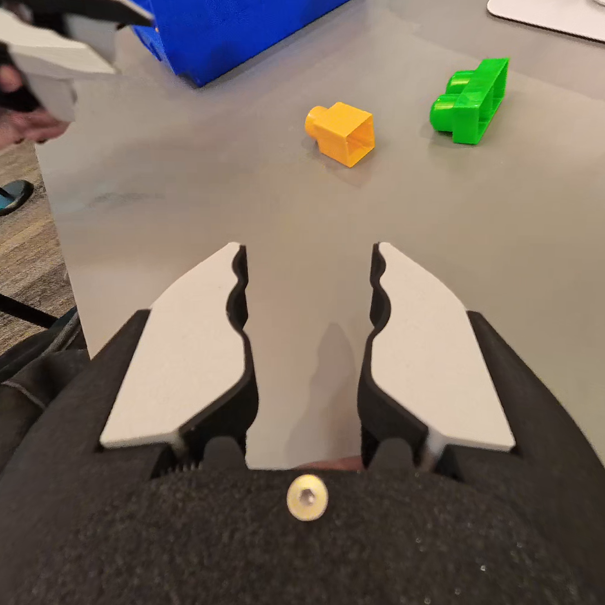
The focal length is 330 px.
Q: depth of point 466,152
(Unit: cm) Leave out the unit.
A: 24.1
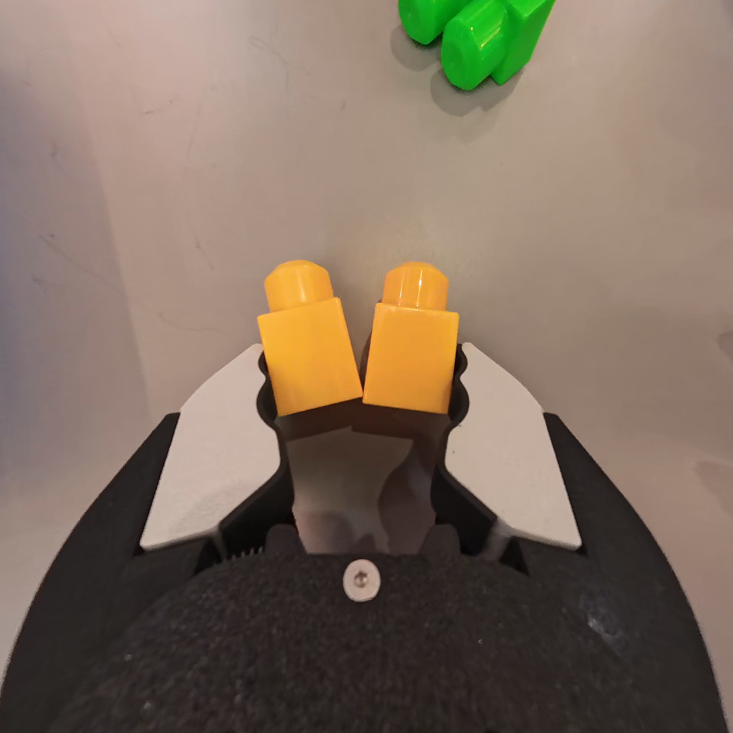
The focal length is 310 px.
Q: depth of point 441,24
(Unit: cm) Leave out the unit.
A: 14.5
